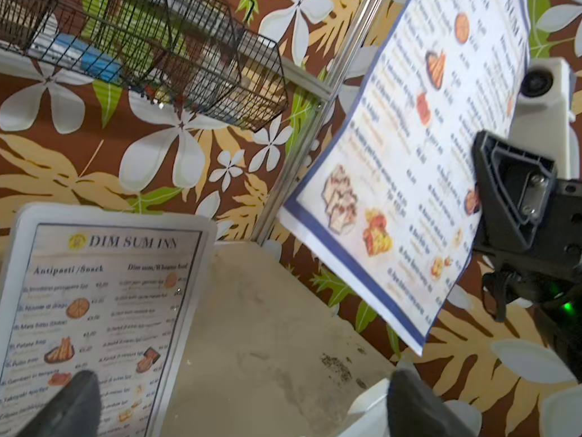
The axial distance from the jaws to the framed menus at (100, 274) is 16cm.
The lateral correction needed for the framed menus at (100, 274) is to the left.
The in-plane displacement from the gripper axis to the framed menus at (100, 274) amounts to 11cm to the left and 10cm down.
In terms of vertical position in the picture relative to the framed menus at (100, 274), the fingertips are further down.
